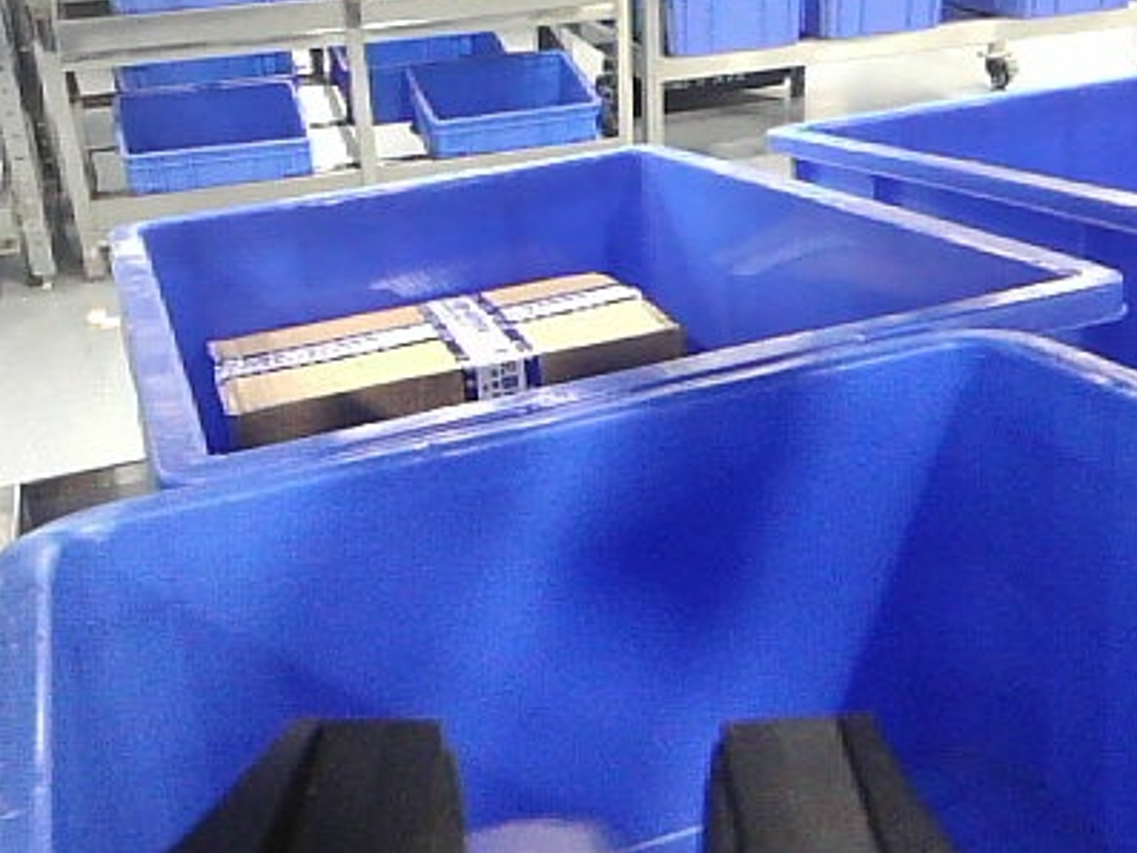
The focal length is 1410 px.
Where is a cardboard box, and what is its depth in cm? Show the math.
Position in the image: (362, 367)
Edge pixels: (222, 396), (657, 309)
Size in the image = sqrt((657 - 222)^2 + (396 - 309)^2) = 444 px
Real size ≈ 24.2 cm
Depth = focal length * real size / size in the image = 1410 * 24.2 / 444 = 76.9 cm
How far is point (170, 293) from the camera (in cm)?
83.6
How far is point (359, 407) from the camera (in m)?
0.71
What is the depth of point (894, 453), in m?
0.48
